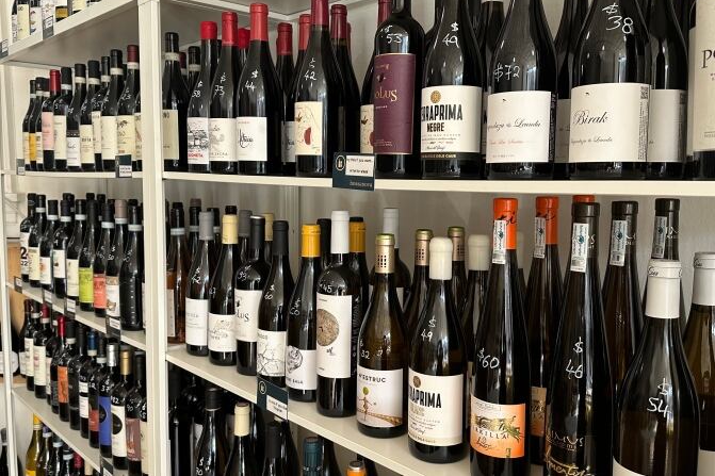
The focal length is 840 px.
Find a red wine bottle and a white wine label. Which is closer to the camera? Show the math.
Red wine bottle: pixel (259, 103), depth ≈ 151.9 cm
White wine label: pixel (335, 335), depth ≈ 128.5 cm
Comparison: 128.5 < 151.9
Closer: white wine label
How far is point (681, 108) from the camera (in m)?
0.97
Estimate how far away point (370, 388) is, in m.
1.23
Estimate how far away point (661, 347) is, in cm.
97.5
